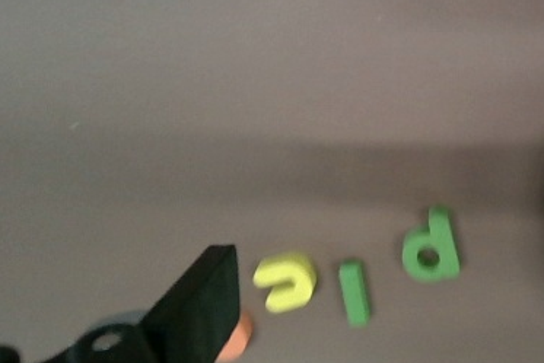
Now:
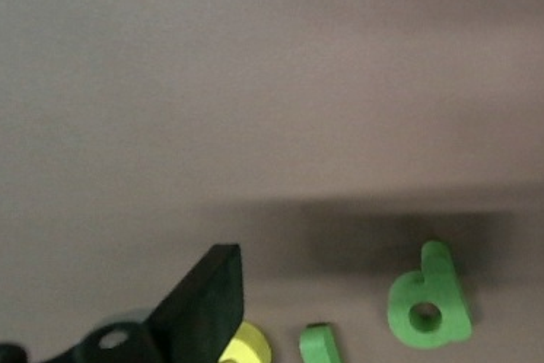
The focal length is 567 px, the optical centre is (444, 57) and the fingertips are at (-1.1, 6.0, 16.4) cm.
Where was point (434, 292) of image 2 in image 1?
[435, 240]
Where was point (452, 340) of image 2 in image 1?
[446, 277]
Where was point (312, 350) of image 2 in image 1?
[347, 279]
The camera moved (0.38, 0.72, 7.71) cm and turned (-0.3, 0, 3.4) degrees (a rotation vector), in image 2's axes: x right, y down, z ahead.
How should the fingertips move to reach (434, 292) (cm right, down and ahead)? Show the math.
In image 1: (435, 240)
Lens distortion: small
With the camera's turn undone = (435, 240) rotated by (0.3, 0, -3.4) degrees = (446, 237)
Shift in y = 237 - 292 = -55 px
Pixels from centre = 237 - 57 = 180 px
Depth = (focal length * move down - pixels from centre * move ahead) / shift = (567 * 0.72 - 180 * 7.71) / (-55) = (408.24 - 1387.8) / (-55) = -979.56 / (-55) = 17.8 cm
Right of the camera = (x - centre x) * depth / focal length = (434 - 444) * 17.8 / 567 = -0.3 cm
Down from the camera = (y - centre y) * depth / focal length = (292 - 57) * 17.8 / 567 = 7.4 cm
Offset = (right, down, depth) - fingertips = (-0.3, 7.4, 17.8) - (-1.1, 6.0, 16.4) = (0.8, 1.4, 1.4) cm
Would closing now pinch that exact spot? maybe
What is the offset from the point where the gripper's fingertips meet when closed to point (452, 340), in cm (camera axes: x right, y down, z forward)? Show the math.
In image 1: (446, 277)
Lens distortion: small
With the camera's turn undone = (446, 277) rotated by (0.3, 0, -3.4) degrees = (459, 273)
Shift in y = 273 - 340 = -67 px
Pixels from centre = 273 - 57 = 216 px
Depth = (focal length * move down - pixels from centre * move ahead) / shift = (567 * 0.72 - 216 * 7.71) / (-67) = (408.24 - 1665.36) / (-67) = -1257.12 / (-67) = 18.8 cm
Right of the camera = (x - centre x) * depth / focal length = (452 - 444) * 18.8 / 567 = 0.3 cm
Down from the camera = (y - centre y) * depth / focal length = (340 - 57) * 18.8 / 567 = 9.4 cm
Offset = (right, down, depth) - fingertips = (0.3, 9.4, 18.8) - (-1.1, 6.0, 16.4) = (1.4, 3.4, 2.4) cm
Would closing now pinch that exact spot? no
